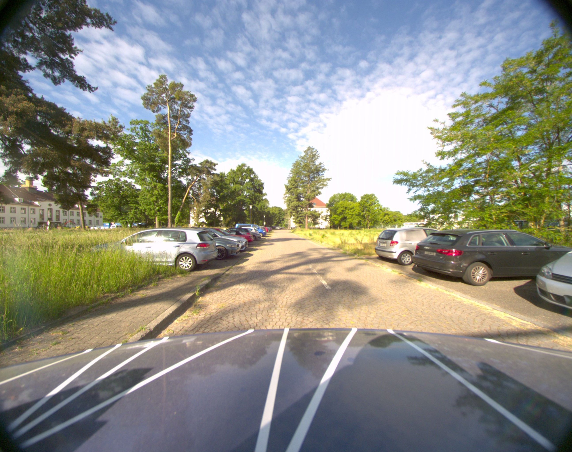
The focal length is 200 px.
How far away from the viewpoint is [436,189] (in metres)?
10.7

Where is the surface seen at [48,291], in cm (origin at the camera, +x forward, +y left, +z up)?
(344, 409, -108)

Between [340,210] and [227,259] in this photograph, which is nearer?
[227,259]

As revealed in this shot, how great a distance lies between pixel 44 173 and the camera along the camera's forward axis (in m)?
6.29

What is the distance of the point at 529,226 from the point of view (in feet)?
33.0

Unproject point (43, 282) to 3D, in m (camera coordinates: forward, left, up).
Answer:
(3.47, 4.22, -0.94)

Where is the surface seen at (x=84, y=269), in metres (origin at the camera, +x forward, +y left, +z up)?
(4.02, 4.05, -0.82)

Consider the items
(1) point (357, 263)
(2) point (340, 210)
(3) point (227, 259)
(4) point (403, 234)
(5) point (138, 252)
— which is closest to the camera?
(5) point (138, 252)

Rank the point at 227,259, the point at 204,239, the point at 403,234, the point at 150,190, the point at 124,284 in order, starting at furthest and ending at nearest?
1. the point at 150,190
2. the point at 227,259
3. the point at 403,234
4. the point at 204,239
5. the point at 124,284

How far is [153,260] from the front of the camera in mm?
6309

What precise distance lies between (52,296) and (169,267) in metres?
3.42

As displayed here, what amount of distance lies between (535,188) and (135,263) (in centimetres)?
1578

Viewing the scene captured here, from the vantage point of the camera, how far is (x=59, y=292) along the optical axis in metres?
3.47

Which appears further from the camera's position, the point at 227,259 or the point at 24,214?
the point at 24,214

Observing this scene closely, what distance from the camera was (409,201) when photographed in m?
10.0

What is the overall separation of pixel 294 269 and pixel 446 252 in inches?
187

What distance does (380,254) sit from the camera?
27.9 feet

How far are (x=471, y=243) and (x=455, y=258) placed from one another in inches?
25.2

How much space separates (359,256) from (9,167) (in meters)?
17.2

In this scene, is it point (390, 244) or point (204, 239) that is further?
point (390, 244)

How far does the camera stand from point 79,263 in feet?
14.3

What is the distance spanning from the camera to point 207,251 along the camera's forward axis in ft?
23.1

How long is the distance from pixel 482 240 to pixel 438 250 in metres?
1.00
